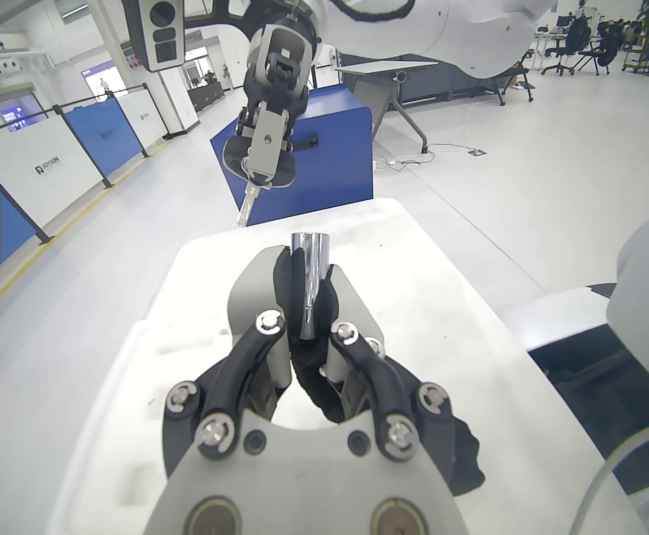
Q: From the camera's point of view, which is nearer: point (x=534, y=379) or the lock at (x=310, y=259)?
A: The lock at (x=310, y=259)
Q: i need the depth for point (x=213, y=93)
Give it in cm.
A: 600 cm
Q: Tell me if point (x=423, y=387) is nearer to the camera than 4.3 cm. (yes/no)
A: No
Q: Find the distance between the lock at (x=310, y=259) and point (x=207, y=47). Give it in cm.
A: 789 cm
